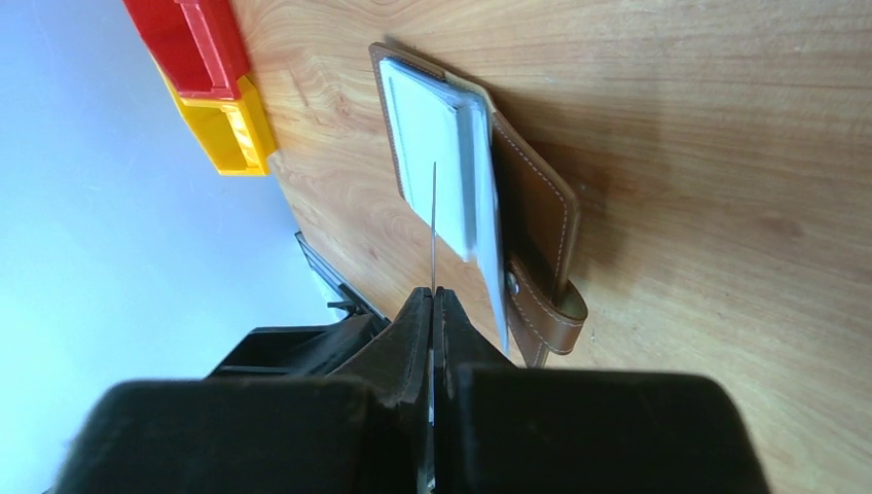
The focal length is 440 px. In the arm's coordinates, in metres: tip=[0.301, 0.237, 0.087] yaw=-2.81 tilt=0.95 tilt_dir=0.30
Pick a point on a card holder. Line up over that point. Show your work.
Card holder: at (540, 215)
Going straight down, the gripper lands at: (529, 229)
Gap right in the image: about 0.004 m
Gap up in the image: about 0.010 m
Image right, in the arm's axes = (cos(yaw), sin(yaw)) = (cos(-2.81), sin(-2.81)) = (-0.946, -0.326)
Image up, in the arm's axes = (-sin(yaw), cos(yaw)) = (0.326, -0.946)
Move = gap right * image right + gap up * image up = 0.004 * (-0.946, -0.326) + 0.010 * (0.326, -0.946) = (-0.001, -0.011) m
Target = tip + move = (0.301, 0.237) + (-0.001, -0.011) = (0.300, 0.226) m
Distance to move = sqrt((-0.001)^2 + (-0.011)^2) = 0.011 m
Already lined up (within 0.02 m)? 0.011 < 0.02, so yes
